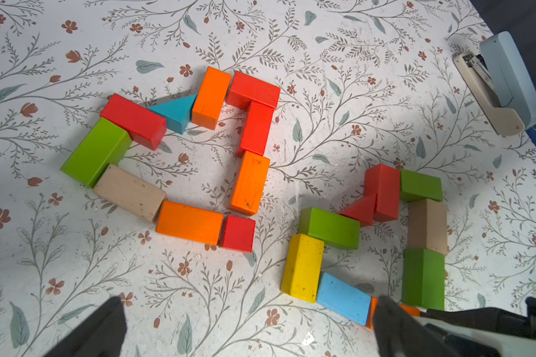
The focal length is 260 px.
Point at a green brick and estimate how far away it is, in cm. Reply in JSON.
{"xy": [423, 269], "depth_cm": 29.2}
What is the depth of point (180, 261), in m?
0.26
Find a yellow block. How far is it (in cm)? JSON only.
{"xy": [299, 283], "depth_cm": 25.4}
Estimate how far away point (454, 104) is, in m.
0.42
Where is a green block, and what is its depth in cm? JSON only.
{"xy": [102, 148], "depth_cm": 24.5}
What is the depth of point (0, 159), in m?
0.25
